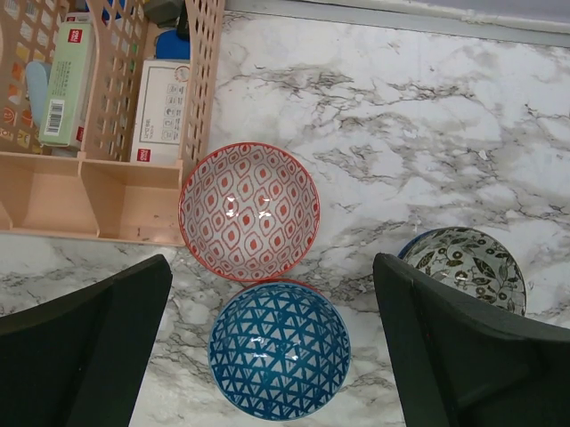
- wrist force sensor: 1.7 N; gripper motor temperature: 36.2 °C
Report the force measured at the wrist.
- 1.7 N
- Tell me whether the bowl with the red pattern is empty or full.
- The bowl with the red pattern is empty.
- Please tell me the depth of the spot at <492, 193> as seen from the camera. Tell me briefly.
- Around 38.7 centimetres.
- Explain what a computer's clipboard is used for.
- It temporarily holds copied or cut data so that it can be pasted elsewhere.
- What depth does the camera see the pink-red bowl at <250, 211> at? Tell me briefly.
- About 33.3 centimetres from the camera.
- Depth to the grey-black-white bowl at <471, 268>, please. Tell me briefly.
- Roughly 33.9 centimetres from the viewpoint.
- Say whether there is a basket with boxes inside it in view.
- Yes, there is.
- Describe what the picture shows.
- Several patterned bowls sit on a marbled surface beside a pinkish plastic basket holding boxes, with dark gripper fingers reaching in from the bottom corners.
